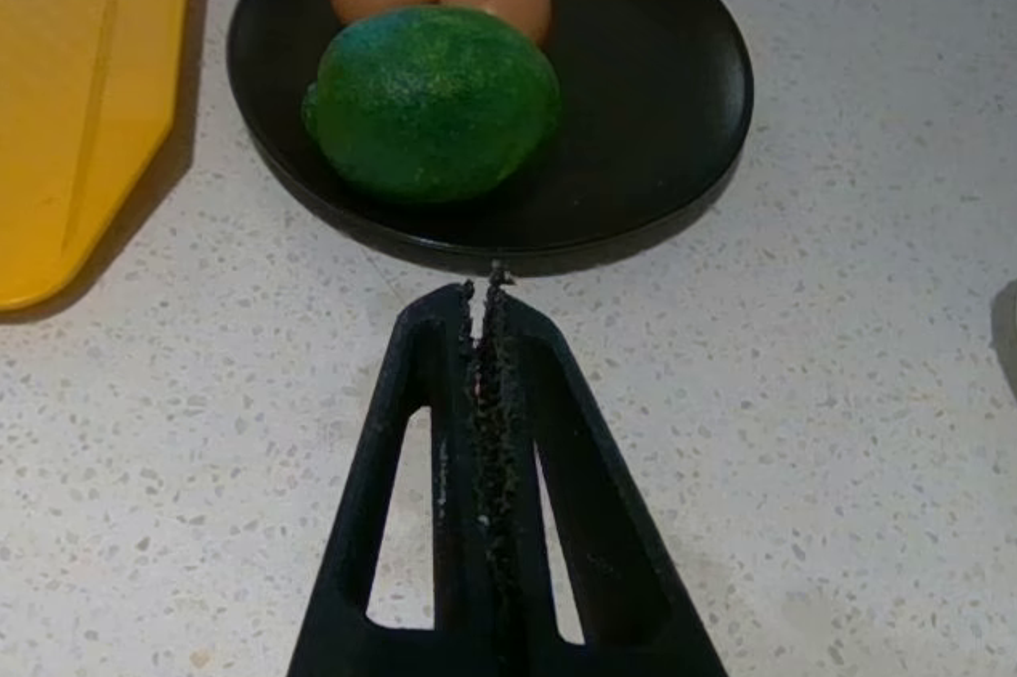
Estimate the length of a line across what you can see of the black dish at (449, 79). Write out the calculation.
Physical size ≈ 19.7 cm
Endpoints: (228, 69), (751, 93)
Size in pixels = sqrt((751 - 228)^2 + (93 - 69)^2) = 524 px
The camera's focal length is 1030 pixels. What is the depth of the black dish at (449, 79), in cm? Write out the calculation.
Depth = focal length * physical size / size in pixels = 1030 * 19.7 / 524 = 38.7 cm
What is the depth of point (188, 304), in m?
0.347
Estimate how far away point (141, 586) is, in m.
0.296
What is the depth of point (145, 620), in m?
0.291
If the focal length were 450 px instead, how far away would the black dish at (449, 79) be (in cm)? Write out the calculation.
Depth = focal length * physical size / size in pixels = 450 * 19.7 / 524 = 16.9 cm
